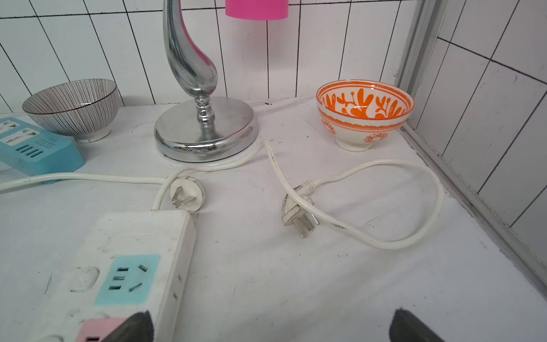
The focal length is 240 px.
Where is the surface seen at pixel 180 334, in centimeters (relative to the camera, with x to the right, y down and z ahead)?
(-6.6, 10.7, 16.3)

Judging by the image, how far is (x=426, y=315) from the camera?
17.6cm

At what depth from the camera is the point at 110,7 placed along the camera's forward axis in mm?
376

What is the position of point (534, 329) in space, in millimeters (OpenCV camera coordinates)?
(186, 105, 171)

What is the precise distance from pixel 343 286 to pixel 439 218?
0.132 meters

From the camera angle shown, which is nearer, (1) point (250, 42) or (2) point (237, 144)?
(2) point (237, 144)

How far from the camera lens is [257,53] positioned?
0.420 m

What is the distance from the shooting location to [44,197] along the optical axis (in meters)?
0.268

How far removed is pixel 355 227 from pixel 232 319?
13.8 centimetres

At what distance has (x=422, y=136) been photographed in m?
0.418

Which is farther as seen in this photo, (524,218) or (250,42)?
(250,42)

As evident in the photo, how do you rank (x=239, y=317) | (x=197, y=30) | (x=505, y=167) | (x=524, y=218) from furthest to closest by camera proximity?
(x=197, y=30) > (x=505, y=167) > (x=524, y=218) > (x=239, y=317)

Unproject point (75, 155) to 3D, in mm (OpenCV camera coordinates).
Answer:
(-246, -17, 299)

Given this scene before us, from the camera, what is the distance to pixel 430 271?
0.203 metres

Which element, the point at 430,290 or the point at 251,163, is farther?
the point at 251,163

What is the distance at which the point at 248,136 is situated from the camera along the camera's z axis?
13.23 inches

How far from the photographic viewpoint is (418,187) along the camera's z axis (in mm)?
283

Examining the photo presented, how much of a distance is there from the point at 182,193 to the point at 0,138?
0.263 m

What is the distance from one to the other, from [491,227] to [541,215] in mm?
48

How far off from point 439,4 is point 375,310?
408mm

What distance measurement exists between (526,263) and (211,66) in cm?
39.8

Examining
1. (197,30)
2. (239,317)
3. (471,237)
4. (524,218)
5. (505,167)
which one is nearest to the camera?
(239,317)

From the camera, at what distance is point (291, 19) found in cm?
39.6
